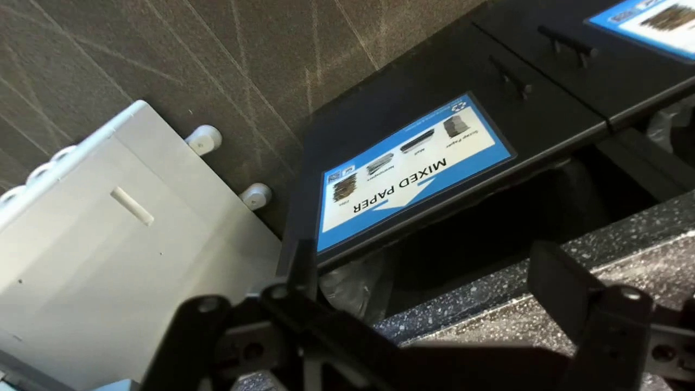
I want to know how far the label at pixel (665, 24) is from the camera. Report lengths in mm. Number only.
468
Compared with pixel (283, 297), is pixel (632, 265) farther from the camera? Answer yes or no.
yes
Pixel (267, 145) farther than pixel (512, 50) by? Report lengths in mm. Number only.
551
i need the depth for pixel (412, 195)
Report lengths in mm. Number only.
518
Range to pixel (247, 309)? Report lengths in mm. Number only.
114
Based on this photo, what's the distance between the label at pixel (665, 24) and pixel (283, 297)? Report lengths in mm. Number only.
576
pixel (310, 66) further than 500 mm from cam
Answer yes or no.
yes
